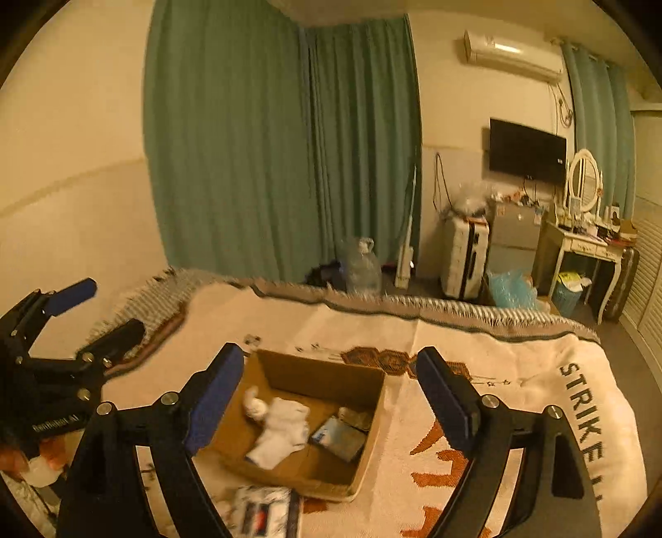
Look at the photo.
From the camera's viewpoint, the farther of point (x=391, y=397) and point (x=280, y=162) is point (x=280, y=162).
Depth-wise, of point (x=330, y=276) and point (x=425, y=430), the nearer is point (x=425, y=430).
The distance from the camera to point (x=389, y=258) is 89 inches.
